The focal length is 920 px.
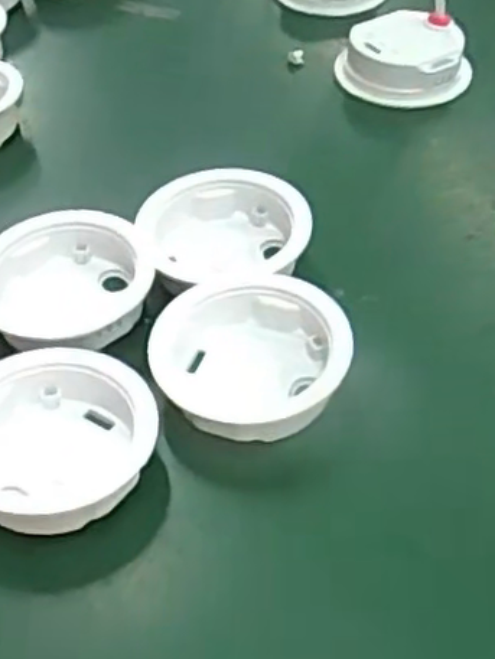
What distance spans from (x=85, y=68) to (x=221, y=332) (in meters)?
0.31

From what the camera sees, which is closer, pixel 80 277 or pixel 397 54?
pixel 80 277

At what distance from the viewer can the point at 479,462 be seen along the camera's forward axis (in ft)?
4.07

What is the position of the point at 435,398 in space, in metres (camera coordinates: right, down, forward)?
(0.244, 0.091, 1.210)

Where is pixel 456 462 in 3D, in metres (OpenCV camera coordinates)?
(0.279, 0.178, 1.241)

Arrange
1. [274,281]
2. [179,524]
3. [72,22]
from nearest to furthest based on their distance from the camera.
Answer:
[274,281] → [72,22] → [179,524]

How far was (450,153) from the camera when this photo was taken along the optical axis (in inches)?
50.18

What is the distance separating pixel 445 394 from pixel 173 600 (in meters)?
0.44

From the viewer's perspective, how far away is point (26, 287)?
0.40m

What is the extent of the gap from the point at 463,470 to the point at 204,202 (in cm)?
90.7

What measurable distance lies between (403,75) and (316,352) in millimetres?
204

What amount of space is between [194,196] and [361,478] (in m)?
0.94

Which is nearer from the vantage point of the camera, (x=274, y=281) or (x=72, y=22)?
(x=274, y=281)

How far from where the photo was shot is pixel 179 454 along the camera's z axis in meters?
1.13

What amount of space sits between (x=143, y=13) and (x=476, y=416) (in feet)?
2.66

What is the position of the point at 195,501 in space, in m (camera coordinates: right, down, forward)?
(-0.065, 0.215, 1.143)

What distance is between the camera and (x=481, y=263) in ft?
3.91

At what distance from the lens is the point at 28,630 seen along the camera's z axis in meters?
1.05

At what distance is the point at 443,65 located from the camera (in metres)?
0.49

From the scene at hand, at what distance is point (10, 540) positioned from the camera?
30.4 cm

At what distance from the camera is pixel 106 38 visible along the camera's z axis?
0.59 meters

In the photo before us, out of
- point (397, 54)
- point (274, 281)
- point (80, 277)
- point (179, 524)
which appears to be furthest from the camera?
point (179, 524)

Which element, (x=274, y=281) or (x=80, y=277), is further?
(x=80, y=277)
